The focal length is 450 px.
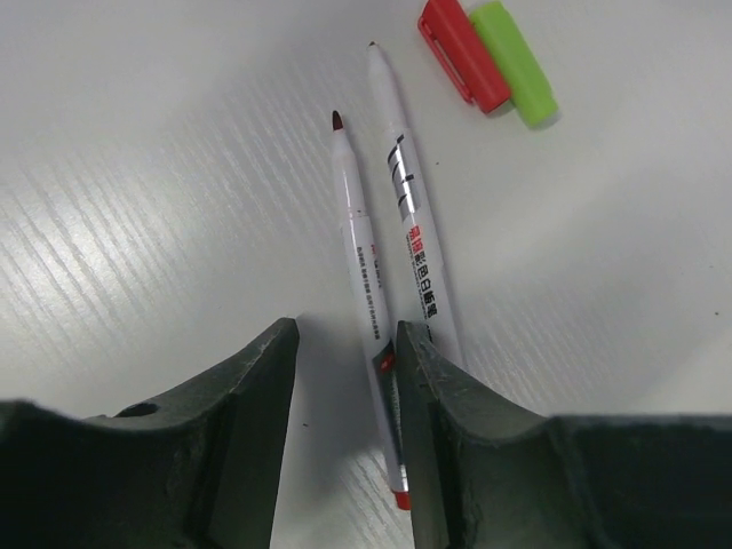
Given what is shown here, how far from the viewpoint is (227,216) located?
5.78 inches

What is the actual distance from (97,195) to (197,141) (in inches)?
1.44

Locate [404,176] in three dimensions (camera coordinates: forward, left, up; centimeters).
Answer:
(14.4, -1.3, 3.2)

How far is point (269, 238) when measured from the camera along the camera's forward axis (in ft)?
0.486

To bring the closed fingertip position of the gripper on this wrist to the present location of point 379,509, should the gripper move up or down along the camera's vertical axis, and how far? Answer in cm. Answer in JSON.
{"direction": "down", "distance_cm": 6.2}

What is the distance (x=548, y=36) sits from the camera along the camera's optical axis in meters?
0.152

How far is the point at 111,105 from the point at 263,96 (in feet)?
0.161

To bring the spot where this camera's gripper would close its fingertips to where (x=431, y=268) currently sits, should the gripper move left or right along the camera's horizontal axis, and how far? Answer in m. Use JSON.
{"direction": "right", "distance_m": 0.020}

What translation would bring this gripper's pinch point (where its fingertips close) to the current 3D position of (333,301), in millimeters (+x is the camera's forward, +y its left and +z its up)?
(1, 12, 11)

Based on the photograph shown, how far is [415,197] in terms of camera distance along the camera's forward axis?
0.144m

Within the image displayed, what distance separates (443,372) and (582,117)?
0.110m

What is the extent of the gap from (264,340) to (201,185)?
59mm

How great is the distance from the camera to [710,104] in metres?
0.157

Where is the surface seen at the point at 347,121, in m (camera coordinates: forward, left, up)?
(0.148, 0.006, 0.052)

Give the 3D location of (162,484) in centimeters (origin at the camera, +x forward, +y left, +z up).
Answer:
(5.4, 2.4, -2.5)

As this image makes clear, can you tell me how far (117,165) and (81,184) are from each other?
0.51 inches

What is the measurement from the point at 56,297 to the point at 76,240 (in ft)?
0.065

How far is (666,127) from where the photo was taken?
156mm

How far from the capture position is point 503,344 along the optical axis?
0.155 metres

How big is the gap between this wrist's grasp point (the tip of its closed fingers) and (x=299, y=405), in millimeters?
34

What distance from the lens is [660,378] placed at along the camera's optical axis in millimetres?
159

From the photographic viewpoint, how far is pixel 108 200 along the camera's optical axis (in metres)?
0.144
